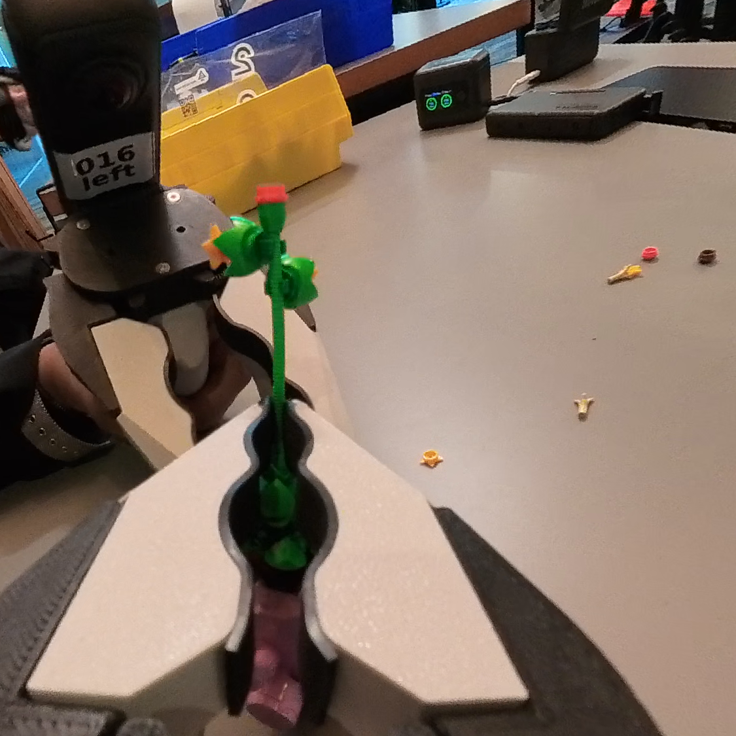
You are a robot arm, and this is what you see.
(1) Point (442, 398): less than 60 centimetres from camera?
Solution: yes
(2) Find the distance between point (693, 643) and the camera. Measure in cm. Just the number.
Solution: 16.3
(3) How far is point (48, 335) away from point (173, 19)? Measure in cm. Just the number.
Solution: 249.0
